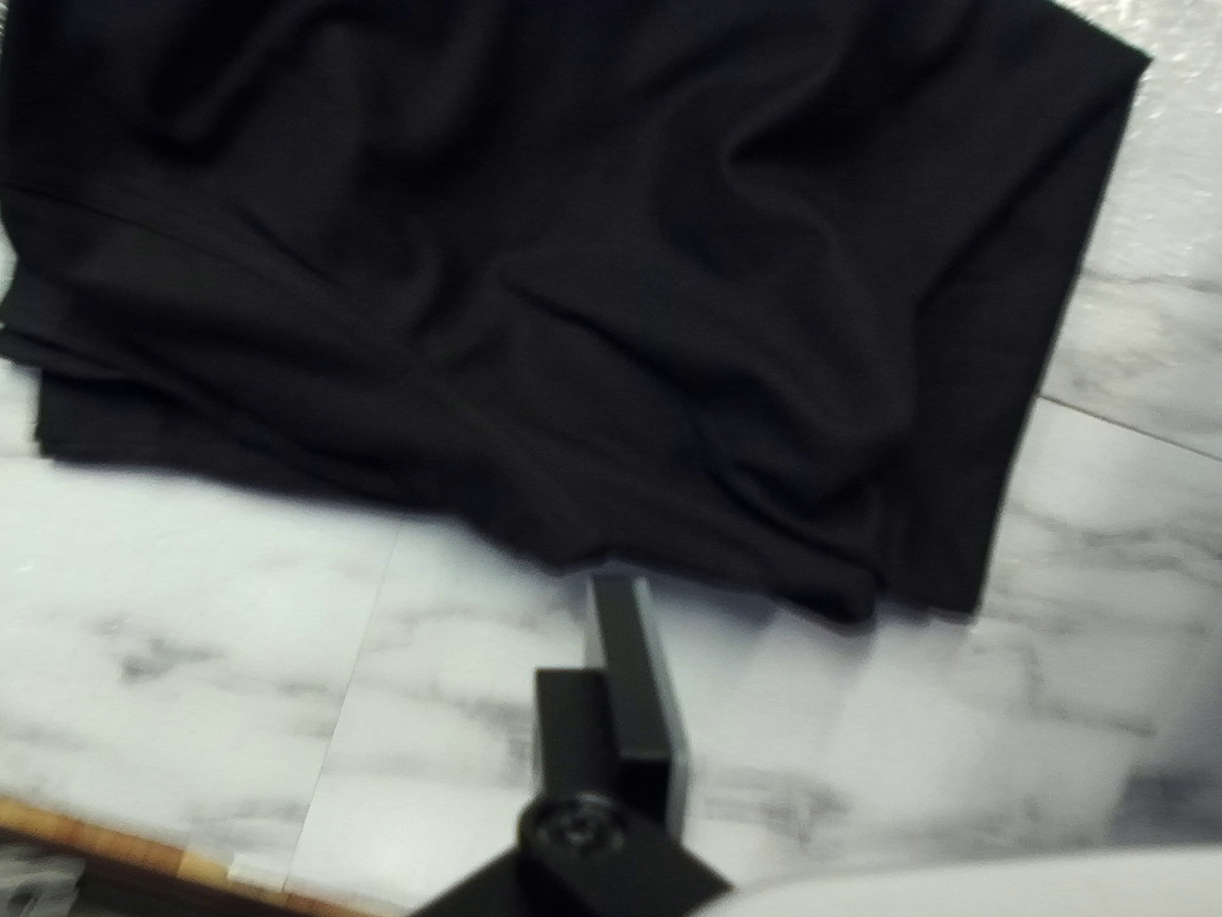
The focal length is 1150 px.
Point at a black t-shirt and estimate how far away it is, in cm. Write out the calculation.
Pixel: (588, 272)
Opposite edges: (0, 311), (1061, 311)
Size in the image = 1061 - 0 = 1061 px
Actual size ≈ 36.8 cm
Depth = focal length × actual size / size in the image = 1150 × 36.8 / 1061 = 39.9 cm
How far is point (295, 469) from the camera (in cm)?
41.6
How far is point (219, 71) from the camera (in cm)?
36.6
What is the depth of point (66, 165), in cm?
38.1
